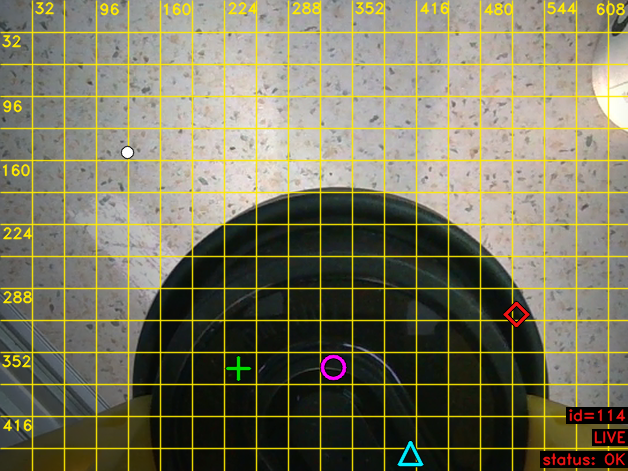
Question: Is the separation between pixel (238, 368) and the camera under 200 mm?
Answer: yes

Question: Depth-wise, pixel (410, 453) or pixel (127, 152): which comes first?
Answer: pixel (410, 453)

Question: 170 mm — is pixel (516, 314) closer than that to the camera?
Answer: yes

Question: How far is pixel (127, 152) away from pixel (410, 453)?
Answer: 184 mm

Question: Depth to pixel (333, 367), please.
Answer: 79 mm

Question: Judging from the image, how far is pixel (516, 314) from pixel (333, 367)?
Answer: 41 mm

